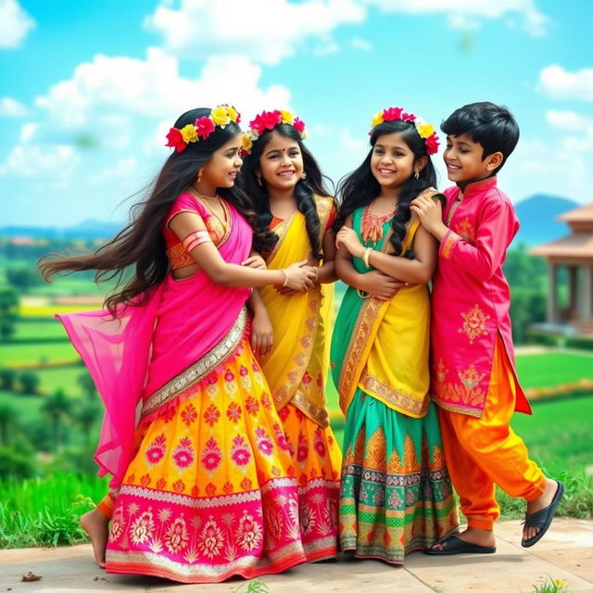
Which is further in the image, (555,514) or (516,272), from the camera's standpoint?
(516,272)

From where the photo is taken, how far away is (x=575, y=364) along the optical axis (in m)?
22.2

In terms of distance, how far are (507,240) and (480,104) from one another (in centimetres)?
56

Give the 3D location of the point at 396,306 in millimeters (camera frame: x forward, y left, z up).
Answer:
(3947, -412, -40)

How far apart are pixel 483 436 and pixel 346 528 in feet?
2.19

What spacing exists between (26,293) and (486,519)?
31.0 meters

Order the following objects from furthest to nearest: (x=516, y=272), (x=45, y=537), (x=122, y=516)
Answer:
(x=516, y=272), (x=45, y=537), (x=122, y=516)

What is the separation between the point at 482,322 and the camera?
12.7 ft

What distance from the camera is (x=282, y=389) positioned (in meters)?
3.99

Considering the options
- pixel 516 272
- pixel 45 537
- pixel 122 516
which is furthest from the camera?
pixel 516 272

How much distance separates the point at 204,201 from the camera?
3.88 metres

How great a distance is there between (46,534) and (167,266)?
4.69 feet

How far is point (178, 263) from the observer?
3.88 meters

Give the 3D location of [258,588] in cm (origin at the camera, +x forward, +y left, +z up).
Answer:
(345, 14, -106)

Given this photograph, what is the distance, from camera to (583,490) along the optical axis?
5.01 metres

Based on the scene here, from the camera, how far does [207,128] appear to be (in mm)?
3775

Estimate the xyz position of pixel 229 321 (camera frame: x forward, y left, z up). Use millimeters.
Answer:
(3852, 271, -99)

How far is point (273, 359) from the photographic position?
4004 millimetres

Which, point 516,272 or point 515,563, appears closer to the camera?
point 515,563

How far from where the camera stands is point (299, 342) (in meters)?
4.02

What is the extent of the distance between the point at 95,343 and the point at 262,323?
0.70 m

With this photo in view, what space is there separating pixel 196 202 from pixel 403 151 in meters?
0.87
